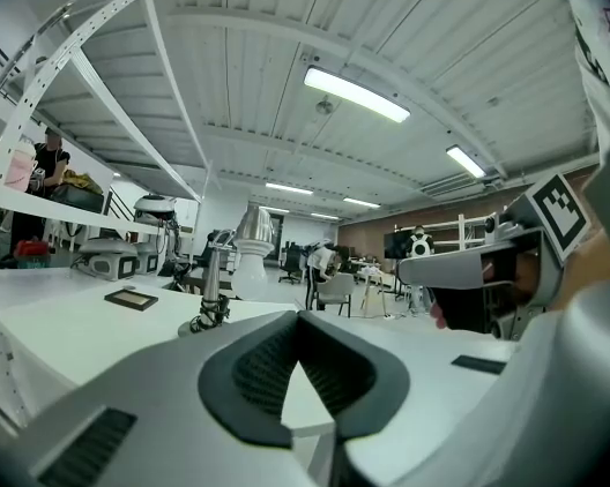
In this picture, how far from the camera is the upright stem at column 210, row 289 (cm)? 36.3
From where this photo was taken, how far away is pixel column 168, row 244 (cm)? 109.6
Find the depth of pixel column 169, row 111. Use cm. 79.1
Estimate the distance that separates pixel column 235, row 199 and the upright stem at column 210, row 289. Use cm. 490.4
Of pixel column 235, row 199 and pixel column 254, row 266, which has the smaller depth? pixel column 254, row 266
Does pixel column 381, row 264 sit beyond the 320 cm mark from the camera? yes
